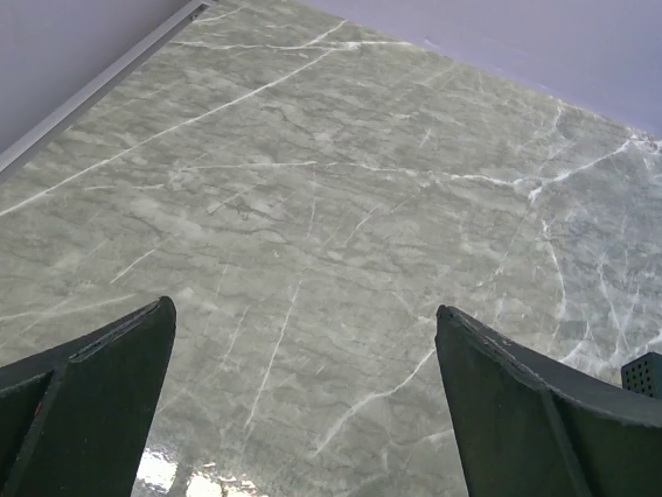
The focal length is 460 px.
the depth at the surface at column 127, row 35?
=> approximately 15.6 in
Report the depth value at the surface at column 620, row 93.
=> approximately 17.2 in
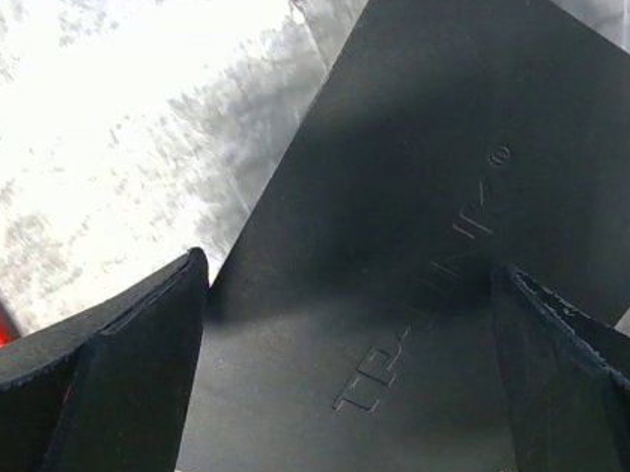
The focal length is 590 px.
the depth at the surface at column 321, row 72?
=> approximately 6.2 in
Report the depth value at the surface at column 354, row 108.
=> approximately 5.3 in
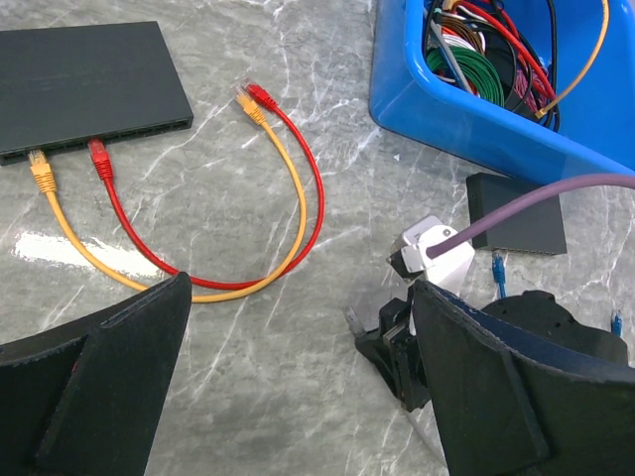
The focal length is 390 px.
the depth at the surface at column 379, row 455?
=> approximately 15.7 in
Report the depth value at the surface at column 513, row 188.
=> approximately 20.8 in
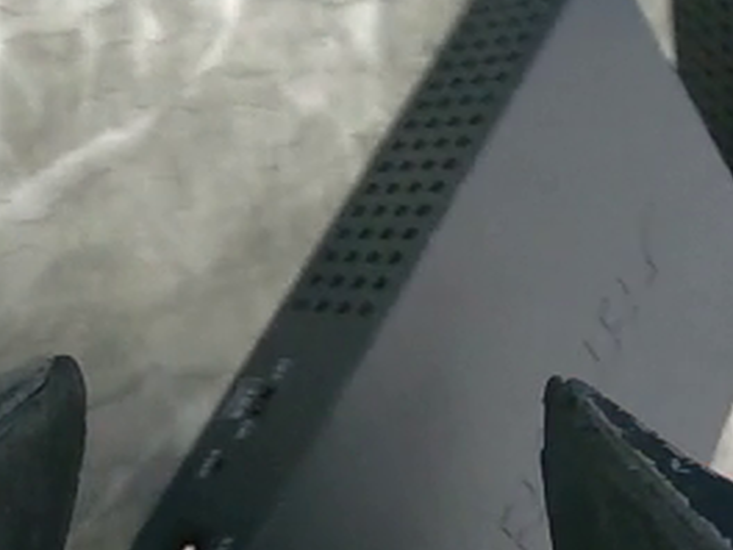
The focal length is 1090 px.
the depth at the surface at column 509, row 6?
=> approximately 7.9 in
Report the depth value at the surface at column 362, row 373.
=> approximately 6.4 in
